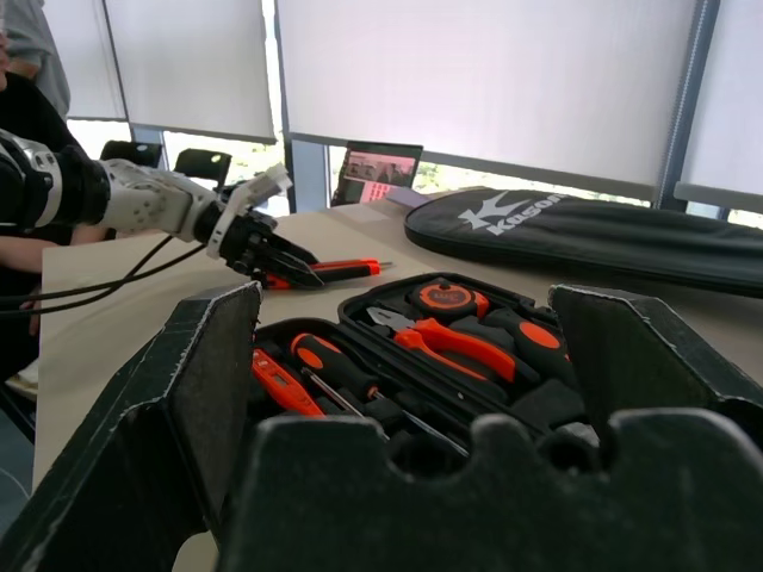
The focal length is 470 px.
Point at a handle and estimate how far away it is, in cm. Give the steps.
Position in the image: (314, 352)
Endpoints: (325, 379), (342, 353)
Span in the image = sqrt((342 - 325)^2 + (379 - 353)^2) = 31 px
Physical span ≈ 2.1 cm
Distance from the camera = focal length * physical span / span in the image = 470 * 2.1 / 31 = 31.8 cm
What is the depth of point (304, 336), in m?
0.34
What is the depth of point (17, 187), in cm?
33.6
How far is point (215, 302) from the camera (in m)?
0.08
